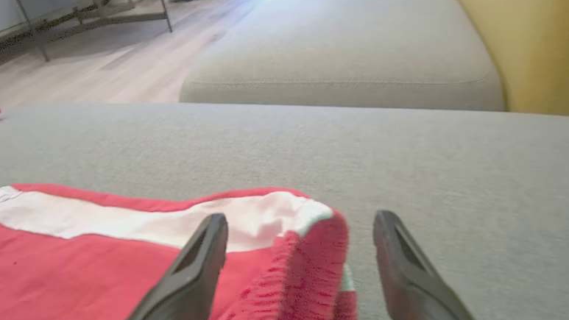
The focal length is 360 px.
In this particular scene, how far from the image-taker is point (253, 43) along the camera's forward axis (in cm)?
70.9

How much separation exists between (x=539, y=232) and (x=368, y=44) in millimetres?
485

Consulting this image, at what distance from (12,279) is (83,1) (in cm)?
310.5

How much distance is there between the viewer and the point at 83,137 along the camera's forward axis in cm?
42.0

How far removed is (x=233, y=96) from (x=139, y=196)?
1.180 feet

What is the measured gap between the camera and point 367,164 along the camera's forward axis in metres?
0.30

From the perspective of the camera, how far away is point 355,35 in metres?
0.67

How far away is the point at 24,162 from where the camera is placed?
1.263 ft

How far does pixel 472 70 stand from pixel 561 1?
0.14m

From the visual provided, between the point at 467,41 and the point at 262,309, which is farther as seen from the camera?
the point at 467,41

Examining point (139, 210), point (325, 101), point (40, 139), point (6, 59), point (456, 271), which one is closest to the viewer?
point (456, 271)

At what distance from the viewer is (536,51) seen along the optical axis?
0.51 m

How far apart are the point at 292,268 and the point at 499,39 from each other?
67.8cm

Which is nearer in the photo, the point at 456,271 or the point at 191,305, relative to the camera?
the point at 191,305

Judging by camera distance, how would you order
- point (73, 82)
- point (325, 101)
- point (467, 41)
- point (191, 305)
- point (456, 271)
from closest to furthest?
point (191, 305) < point (456, 271) < point (325, 101) < point (467, 41) < point (73, 82)

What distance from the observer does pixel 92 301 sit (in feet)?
0.63

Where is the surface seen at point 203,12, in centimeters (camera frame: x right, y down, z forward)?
(-58.1, -105.4, 272.8)

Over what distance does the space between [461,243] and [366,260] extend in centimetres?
6.2

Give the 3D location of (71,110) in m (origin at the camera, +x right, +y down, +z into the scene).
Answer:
(-0.296, -0.068, 0.516)

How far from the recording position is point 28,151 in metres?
0.41

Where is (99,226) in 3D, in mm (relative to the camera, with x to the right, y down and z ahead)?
(-126, 45, 245)

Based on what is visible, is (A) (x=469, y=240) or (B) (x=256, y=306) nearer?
(B) (x=256, y=306)

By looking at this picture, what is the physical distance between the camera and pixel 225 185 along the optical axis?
0.989 feet
